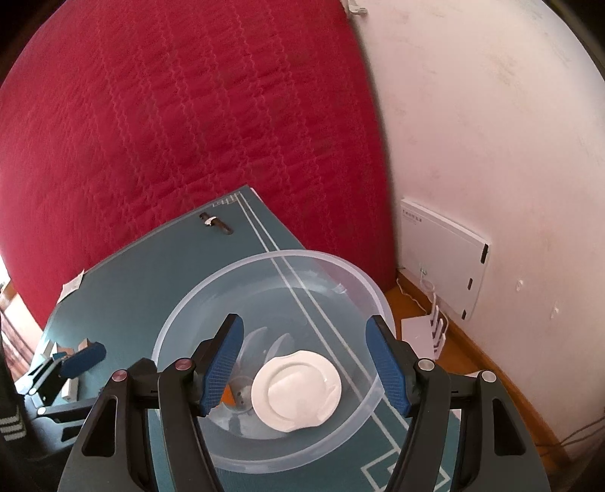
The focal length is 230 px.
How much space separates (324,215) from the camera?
78.9 centimetres

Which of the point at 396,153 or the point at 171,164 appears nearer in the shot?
the point at 171,164

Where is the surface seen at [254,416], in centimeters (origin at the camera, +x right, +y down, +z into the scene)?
(-3.9, 12.8, 15.3)

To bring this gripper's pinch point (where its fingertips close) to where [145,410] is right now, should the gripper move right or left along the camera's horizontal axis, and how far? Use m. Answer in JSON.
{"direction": "left", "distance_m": 0.060}

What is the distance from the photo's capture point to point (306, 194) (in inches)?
28.80

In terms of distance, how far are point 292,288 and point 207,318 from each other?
4.12 inches

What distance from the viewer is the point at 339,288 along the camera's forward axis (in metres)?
0.236

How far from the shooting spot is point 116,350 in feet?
0.791

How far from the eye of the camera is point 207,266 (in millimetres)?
357

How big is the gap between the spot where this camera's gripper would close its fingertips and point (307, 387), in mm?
61

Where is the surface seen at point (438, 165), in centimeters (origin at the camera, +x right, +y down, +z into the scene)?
(40.4, -27.4, 58.0)

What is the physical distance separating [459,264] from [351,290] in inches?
24.44

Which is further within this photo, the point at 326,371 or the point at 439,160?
the point at 439,160

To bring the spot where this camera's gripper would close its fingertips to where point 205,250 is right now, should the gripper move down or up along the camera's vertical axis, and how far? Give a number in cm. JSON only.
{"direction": "up", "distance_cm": 4.8}

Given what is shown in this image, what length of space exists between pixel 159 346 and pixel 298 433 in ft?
0.522

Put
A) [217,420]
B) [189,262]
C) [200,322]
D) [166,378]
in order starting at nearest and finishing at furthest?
1. [166,378]
2. [217,420]
3. [200,322]
4. [189,262]

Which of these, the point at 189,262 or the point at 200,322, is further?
the point at 189,262

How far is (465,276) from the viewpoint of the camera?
2.056 feet

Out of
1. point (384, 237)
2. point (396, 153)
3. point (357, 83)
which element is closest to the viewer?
point (357, 83)

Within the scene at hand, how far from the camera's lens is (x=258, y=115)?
0.572 metres

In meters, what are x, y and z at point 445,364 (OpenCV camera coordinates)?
(0.560, 0.423, 0.728)

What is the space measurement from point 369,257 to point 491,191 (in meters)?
0.583

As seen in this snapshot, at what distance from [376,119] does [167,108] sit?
2.213 ft

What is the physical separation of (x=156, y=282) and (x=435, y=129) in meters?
0.775

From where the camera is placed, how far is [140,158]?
1.655 ft

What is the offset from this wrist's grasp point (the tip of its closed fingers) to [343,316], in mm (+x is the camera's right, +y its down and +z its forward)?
(37, 21, 88)

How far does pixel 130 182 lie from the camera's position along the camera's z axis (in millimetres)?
524
